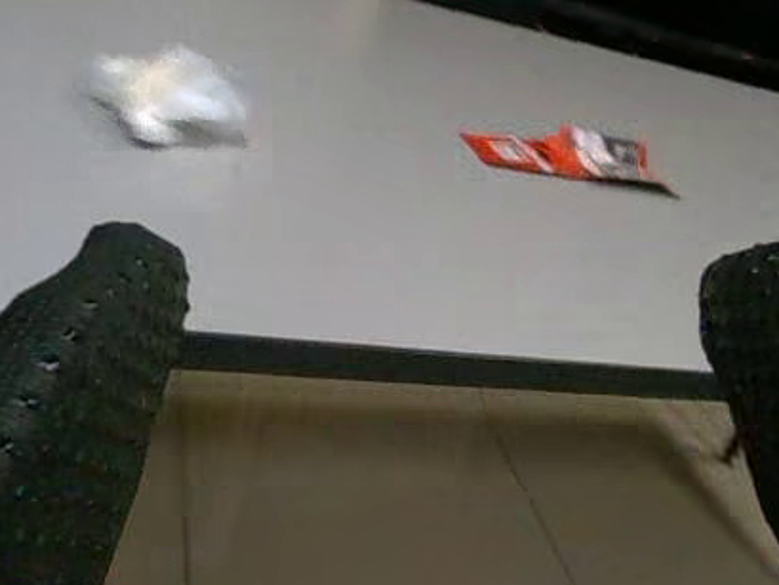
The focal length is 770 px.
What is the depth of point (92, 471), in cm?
7.3
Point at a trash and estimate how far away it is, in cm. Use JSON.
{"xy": [172, 98], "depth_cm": 35.9}
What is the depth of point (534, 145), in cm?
52.2
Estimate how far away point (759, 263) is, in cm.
9.1
